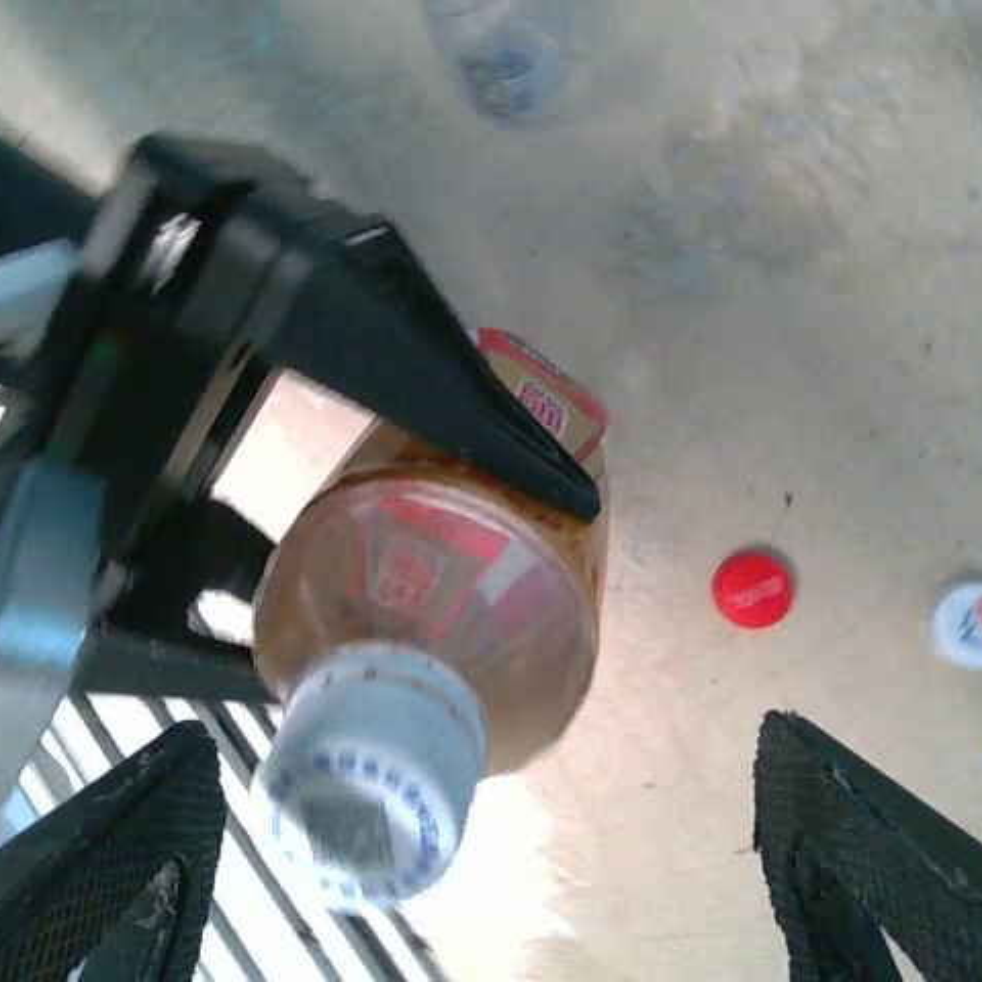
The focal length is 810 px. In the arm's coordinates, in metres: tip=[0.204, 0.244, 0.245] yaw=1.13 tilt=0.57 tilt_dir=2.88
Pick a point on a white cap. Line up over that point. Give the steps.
White cap: at (369, 776)
Going straight down, the gripper lands at: (519, 694)
Error right in the picture ≈ -0.016 m
Error up in the picture ≈ -0.003 m
Picture right, in the arm's axes = (cos(yaw), sin(yaw)) = (cos(1.13), sin(1.13)) = (0.427, 0.904)
Picture up, in the arm's axes = (-sin(yaw), cos(yaw)) = (-0.904, 0.427)
Move = error right × picture right + error up × picture up = -0.016 × (0.427, 0.904) + (-0.003) × (-0.904, 0.427) = (-0.004, -0.016) m
Goal = tip + move = (0.204, 0.244) + (-0.004, -0.016) = (0.200, 0.228) m
Distance to move = √((-0.004)² + (-0.016)²) = 0.016 m
Lined up before the move (within 0.02 m)? 0.016 < 0.02, so yes
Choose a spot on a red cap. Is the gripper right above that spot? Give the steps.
Red cap: at (751, 584)
Going straight down, the gripper lands at: (519, 694)
Error right in the picture ≈ 0.075 m
Error up in the picture ≈ 0.009 m
Picture right, in the arm's axes = (cos(yaw), sin(yaw)) = (cos(1.13), sin(1.13)) = (0.427, 0.904)
Picture up, in the arm's axes = (-sin(yaw), cos(yaw)) = (-0.904, 0.427)
Move = error right × picture right + error up × picture up = 0.075 × (0.427, 0.904) + 0.009 × (-0.904, 0.427) = (0.024, 0.072) m
Goal = tip + move = (0.204, 0.244) + (0.024, 0.072) = (0.228, 0.316) m
Distance to move = √(0.024² + 0.072²) = 0.076 m
Lined up (within 0.02 m)? 0.076 ≥ 0.02, so no
